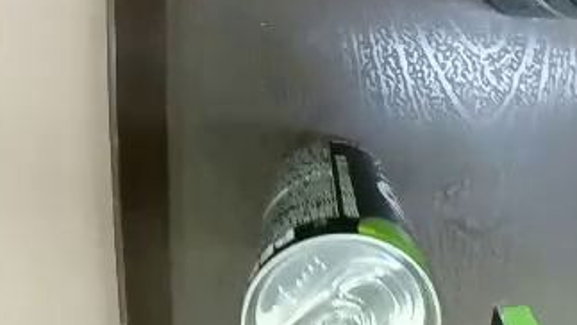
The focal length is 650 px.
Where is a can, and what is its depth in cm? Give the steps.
Location: (342, 304)
Opposite edges: (257, 259), (436, 300)
Apparent span = √((436 − 257)² + (300 − 259)²) = 184 px
Physical span ≈ 4.8 cm
Distance from the camera = focal length × physical span / apparent span = 650 × 4.8 / 184 = 17.0 cm
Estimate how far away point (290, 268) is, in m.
0.16
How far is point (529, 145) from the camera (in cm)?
27.0
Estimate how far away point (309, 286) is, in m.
0.16
